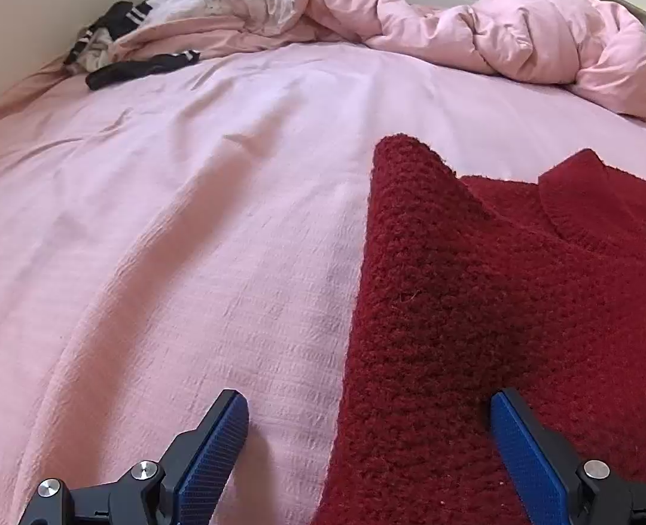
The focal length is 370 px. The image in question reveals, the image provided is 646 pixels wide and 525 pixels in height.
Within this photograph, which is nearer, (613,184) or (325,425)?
(325,425)

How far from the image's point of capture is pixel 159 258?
0.158m

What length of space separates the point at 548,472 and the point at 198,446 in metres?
0.082

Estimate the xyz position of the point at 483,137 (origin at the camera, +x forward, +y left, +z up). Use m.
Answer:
(0.305, -0.144, 0.119)

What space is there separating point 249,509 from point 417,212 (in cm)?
11.2

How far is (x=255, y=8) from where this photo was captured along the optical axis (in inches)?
26.34

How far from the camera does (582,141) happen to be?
0.335 metres

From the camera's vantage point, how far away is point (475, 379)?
4.08 inches

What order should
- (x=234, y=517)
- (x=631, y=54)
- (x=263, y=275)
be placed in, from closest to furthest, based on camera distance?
(x=234, y=517)
(x=263, y=275)
(x=631, y=54)

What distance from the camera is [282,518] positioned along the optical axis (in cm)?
8.8

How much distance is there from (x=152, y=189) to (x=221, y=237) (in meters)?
0.081

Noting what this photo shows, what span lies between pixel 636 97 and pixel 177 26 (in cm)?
90.4

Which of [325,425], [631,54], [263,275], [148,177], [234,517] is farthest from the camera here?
[631,54]

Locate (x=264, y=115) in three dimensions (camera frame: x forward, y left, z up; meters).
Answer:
(0.315, 0.056, 0.133)

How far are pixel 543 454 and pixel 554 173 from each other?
234mm

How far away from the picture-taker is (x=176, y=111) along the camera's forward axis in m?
0.339

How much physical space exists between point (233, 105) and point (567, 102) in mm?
530

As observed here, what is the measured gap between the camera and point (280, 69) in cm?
50.0

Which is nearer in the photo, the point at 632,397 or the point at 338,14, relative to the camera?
the point at 632,397

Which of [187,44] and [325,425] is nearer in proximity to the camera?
[325,425]

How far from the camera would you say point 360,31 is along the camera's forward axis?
0.679 m

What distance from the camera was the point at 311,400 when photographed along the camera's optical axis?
0.391 ft

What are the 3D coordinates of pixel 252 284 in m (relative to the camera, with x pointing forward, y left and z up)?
(0.160, 0.031, -0.009)
